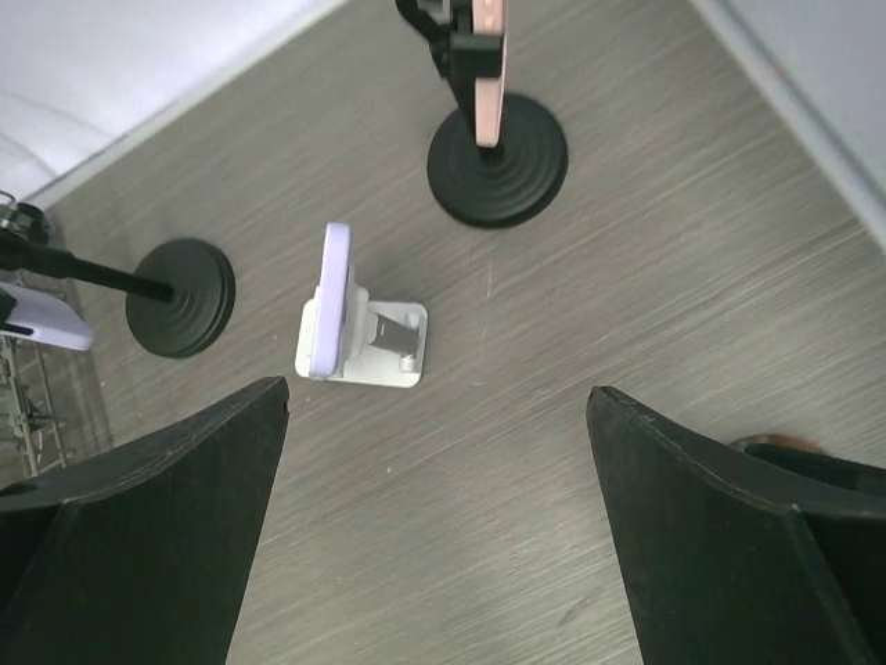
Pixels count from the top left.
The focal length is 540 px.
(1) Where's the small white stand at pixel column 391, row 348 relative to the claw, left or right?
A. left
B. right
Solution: A. left
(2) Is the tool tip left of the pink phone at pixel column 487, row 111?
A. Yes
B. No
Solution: A. Yes
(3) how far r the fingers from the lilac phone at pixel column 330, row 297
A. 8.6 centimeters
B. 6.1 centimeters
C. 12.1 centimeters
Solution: C. 12.1 centimeters
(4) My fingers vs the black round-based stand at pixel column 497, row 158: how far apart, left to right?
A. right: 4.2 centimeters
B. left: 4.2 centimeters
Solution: A. right: 4.2 centimeters
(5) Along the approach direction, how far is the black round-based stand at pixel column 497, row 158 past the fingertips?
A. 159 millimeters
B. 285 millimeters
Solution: B. 285 millimeters
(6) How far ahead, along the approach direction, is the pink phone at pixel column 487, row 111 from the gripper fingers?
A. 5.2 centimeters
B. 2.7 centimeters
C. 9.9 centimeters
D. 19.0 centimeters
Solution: D. 19.0 centimeters
